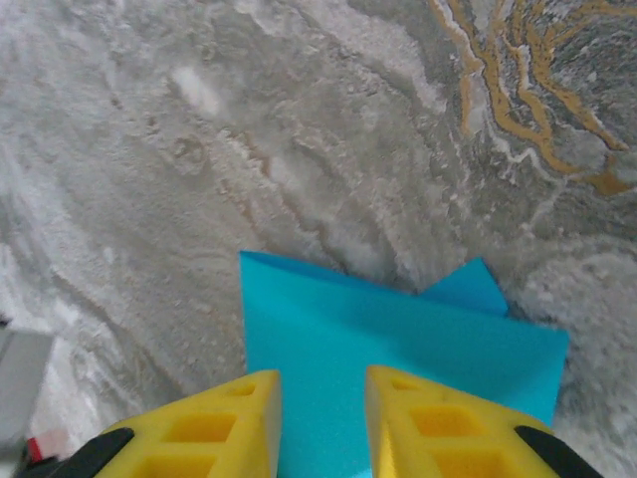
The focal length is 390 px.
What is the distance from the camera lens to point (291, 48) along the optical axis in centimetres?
12.4

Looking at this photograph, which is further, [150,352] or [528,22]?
[150,352]

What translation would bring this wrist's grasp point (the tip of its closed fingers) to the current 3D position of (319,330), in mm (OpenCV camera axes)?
(-1, -6, 33)

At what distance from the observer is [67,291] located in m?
0.26

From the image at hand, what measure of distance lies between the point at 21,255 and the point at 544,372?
1.175 feet

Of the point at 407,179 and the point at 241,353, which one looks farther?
the point at 241,353

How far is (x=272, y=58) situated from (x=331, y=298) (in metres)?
0.08

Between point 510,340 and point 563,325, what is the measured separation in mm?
12

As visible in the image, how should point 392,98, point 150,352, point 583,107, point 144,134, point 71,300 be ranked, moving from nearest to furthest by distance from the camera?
point 583,107
point 392,98
point 144,134
point 150,352
point 71,300

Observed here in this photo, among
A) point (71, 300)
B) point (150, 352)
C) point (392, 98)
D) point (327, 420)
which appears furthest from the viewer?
point (71, 300)

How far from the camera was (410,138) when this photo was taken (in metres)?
0.10

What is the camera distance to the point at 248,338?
0.15m

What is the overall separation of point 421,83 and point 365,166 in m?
0.03

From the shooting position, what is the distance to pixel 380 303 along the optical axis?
11.1cm

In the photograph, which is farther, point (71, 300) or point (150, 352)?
point (71, 300)

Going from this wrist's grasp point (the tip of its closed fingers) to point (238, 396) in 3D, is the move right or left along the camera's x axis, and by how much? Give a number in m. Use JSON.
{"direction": "left", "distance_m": 0.017}

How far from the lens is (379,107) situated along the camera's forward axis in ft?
0.36

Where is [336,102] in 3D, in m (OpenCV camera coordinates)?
(0.005, -0.041, 0.117)

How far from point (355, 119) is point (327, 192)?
24 millimetres

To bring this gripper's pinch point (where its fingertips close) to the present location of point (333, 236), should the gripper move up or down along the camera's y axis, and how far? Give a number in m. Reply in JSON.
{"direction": "up", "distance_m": 0.036}

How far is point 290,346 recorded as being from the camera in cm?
13.6

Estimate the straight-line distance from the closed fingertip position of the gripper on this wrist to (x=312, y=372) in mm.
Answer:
40

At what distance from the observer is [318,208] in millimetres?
126

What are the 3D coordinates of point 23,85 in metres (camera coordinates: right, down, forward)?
(-0.199, -0.104, 0.258)

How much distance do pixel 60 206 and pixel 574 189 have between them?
276 millimetres

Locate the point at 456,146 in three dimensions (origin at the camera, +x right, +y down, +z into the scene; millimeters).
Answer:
(34, -23, 98)

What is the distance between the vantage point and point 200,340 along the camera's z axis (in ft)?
0.57
